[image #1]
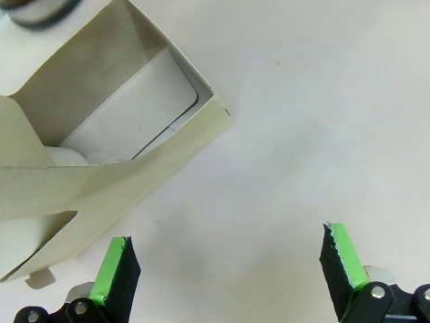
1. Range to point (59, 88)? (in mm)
about 205 millimeters
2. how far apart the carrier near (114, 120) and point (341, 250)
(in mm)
about 212 millimeters
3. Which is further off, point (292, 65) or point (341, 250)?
point (292, 65)
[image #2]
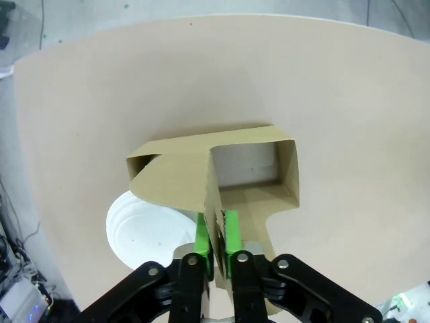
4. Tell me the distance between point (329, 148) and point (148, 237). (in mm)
about 292 millimeters
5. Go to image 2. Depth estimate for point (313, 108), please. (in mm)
about 328 millimeters
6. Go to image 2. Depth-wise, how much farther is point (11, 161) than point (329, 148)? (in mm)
about 819 millimeters
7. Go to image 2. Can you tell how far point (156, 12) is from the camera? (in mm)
about 992 millimeters
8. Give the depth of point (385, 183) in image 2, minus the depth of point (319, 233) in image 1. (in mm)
129 millimeters
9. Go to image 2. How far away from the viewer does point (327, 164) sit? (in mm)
about 350 millimeters
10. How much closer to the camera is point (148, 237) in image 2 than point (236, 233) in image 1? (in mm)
68 millimeters
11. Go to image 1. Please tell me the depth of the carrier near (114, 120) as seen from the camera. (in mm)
about 265 millimeters
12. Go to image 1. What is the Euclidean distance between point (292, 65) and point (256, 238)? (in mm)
about 135 millimeters
